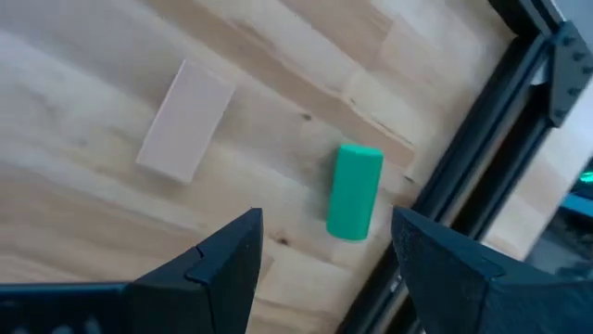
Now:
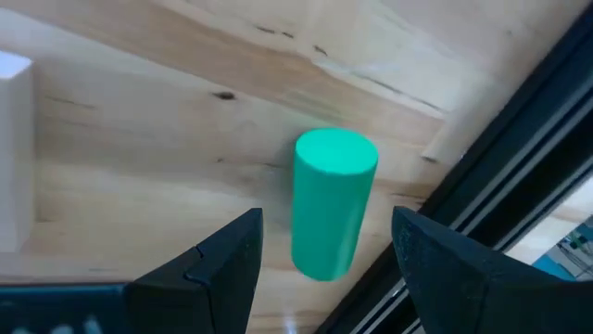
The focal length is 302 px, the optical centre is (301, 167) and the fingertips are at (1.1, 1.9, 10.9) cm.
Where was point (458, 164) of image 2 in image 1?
[426, 186]
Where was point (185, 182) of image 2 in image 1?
[273, 166]
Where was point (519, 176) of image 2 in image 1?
[460, 199]
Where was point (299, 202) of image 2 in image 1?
[337, 187]
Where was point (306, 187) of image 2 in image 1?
[343, 168]
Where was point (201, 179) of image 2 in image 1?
[281, 166]
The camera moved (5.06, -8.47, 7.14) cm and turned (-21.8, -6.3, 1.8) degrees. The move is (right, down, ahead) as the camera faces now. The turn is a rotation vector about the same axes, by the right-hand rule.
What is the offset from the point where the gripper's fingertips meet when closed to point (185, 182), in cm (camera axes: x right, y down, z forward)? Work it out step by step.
In image 1: (273, 166)
Lens distortion: small
Without the rotation = (273, 166) rotated by (21.8, 6.3, -1.8) degrees = (304, 46)
Disparity in y = 46 - 182 = -136 px
Pixels from centre = 46 - 167 = -121 px
Depth = (focal length * move down - pixels from centre * move ahead) / disparity = (302 * (-8.47) - (-121) * 7.14) / (-136) = (-2557.94 - (-863.94)) / (-136) = -1694 / (-136) = 12.5 cm
Right of the camera = (x - centre x) * depth / focal length = (185 - 301) * 12.5 / 302 = -4.8 cm
Down from the camera = (y - centre y) * depth / focal length = (182 - 167) * 12.5 / 302 = 0.6 cm
Offset = (right, down, depth) - fingertips = (-4.8, 0.6, 12.5) - (1.1, 1.9, 10.9) = (-5.9, -1.3, 1.6) cm
Between the fingers? no
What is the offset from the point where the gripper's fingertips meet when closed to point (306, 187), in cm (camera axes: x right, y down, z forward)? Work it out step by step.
In image 1: (343, 168)
Lens distortion: small
Without the rotation = (343, 168) rotated by (21.8, 6.3, -1.8) degrees = (381, 44)
Disparity in y = 44 - 187 = -143 px
Pixels from centre = 44 - 167 = -123 px
Depth = (focal length * move down - pixels from centre * move ahead) / disparity = (302 * (-8.47) - (-123) * 7.14) / (-143) = (-2557.94 - (-878.22)) / (-143) = -1679.72 / (-143) = 11.7 cm
Right of the camera = (x - centre x) * depth / focal length = (306 - 301) * 11.7 / 302 = 0.2 cm
Down from the camera = (y - centre y) * depth / focal length = (187 - 167) * 11.7 / 302 = 0.8 cm
Offset = (right, down, depth) - fingertips = (0.2, 0.8, 11.7) - (1.1, 1.9, 10.9) = (-0.9, -1.1, 0.8) cm
Between the fingers? maybe
